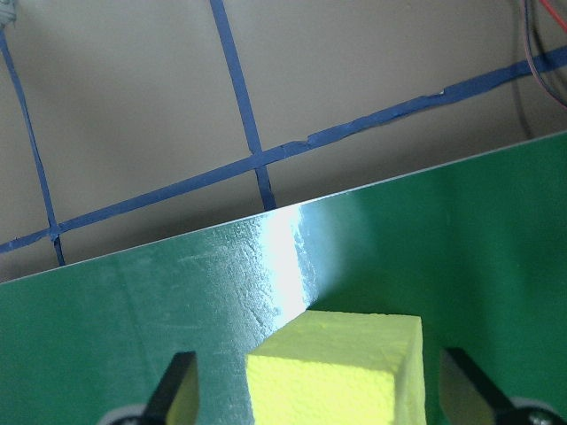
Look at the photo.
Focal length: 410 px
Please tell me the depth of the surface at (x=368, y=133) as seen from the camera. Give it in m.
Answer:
about 0.263 metres
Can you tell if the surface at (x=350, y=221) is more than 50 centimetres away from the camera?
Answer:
nope
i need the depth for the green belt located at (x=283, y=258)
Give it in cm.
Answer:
about 21.9 centimetres
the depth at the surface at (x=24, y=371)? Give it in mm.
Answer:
about 323 millimetres
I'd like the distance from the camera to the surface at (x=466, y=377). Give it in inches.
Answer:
about 4.9 inches
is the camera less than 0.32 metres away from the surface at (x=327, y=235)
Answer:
yep
